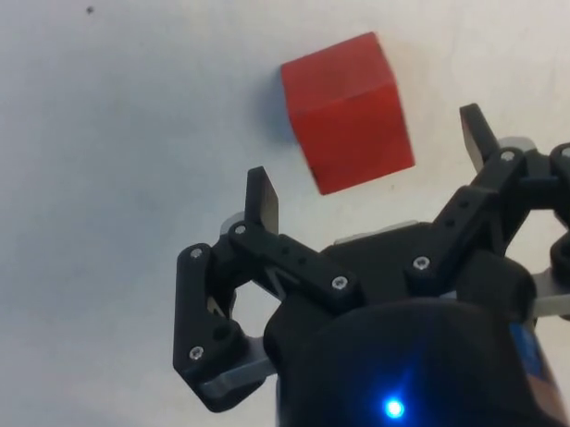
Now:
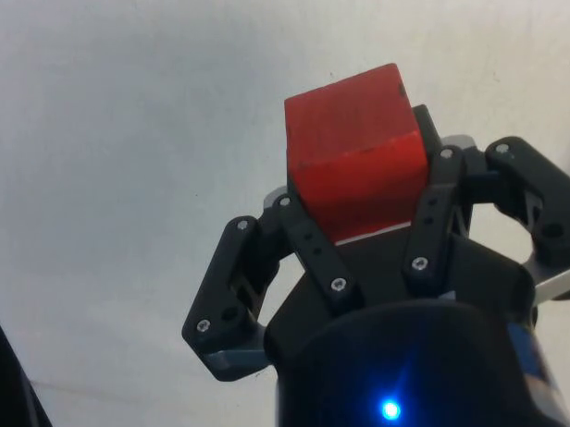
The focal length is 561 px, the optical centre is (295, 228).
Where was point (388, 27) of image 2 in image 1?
hidden
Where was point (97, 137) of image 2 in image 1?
[50, 207]
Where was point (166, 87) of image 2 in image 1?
[130, 152]
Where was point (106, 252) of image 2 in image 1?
[65, 328]
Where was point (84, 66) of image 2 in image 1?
[31, 131]
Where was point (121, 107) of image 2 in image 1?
[77, 175]
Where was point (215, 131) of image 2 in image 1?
[189, 199]
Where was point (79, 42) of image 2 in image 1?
[23, 104]
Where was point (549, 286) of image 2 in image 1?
moved
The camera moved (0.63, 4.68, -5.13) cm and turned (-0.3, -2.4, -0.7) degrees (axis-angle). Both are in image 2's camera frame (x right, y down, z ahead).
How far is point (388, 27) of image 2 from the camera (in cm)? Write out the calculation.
In image 1: hidden, so can't triangulate
Estimated depth ≈ 34.7 cm
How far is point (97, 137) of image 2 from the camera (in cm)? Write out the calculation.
In image 1: (50, 207)
Lens distortion: small
Without the rotation = (50, 207) rotated by (0.3, 2.4, 0.7) degrees = (78, 202)
Shift in y = 202 - 137 = 65 px
Pixels from centre = 202 - 228 = -26 px
Depth = (focal length × move down - pixels from centre × move ahead) / shift = (561 × 4.68 - (-26) × (-5.13)) / 65 = (2625.48 - 133.38) / 65 = 2492.1 / 65 = 38.3 cm
